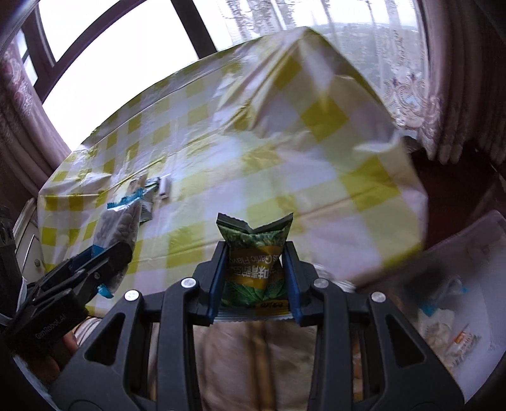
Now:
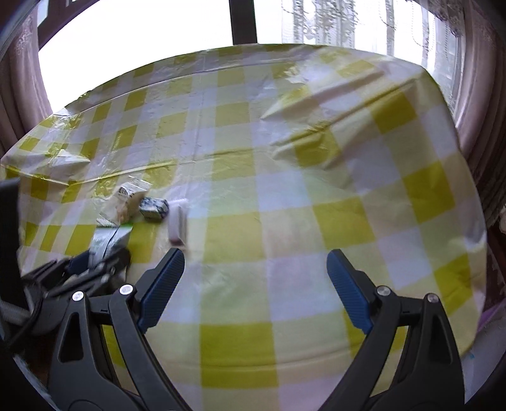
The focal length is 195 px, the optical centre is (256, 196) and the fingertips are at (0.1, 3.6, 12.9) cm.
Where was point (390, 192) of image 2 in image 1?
[293, 128]
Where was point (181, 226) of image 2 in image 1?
[166, 187]
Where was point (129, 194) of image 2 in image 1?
[137, 181]
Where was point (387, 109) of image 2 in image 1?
[281, 72]
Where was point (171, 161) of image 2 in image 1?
[163, 156]
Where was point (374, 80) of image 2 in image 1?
[275, 54]
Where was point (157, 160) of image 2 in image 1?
[155, 158]
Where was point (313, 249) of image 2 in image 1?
[235, 178]
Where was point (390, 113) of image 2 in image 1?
[283, 74]
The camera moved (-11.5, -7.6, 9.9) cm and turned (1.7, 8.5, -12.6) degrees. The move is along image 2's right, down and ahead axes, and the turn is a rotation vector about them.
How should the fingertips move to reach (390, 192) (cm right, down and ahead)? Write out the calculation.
Match in image 1: (293, 128)
Lens distortion: too large to triangulate
Depth by eye ≈ 17.9 cm
Right of the camera ≈ 14.9 cm
Down from the camera ≈ -0.5 cm
Offset = (right, down, depth) − fingertips = (14.9, -0.5, 17.9) − (0.1, 3.6, 12.9) = (14.8, -4.1, 5.0) cm
Would closing now pinch that exact spot? no
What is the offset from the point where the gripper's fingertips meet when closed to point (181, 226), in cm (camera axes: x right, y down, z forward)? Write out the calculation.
Match in image 1: (166, 187)
Lens distortion: too large to triangulate
Depth by eye ≈ 18.9 cm
Right of the camera ≈ -7.7 cm
Down from the camera ≈ 3.1 cm
Offset = (right, down, depth) − fingertips = (-7.7, 3.1, 18.9) − (0.1, 3.6, 12.9) = (-7.8, -0.5, 6.0) cm
Would closing now pinch that exact spot? no
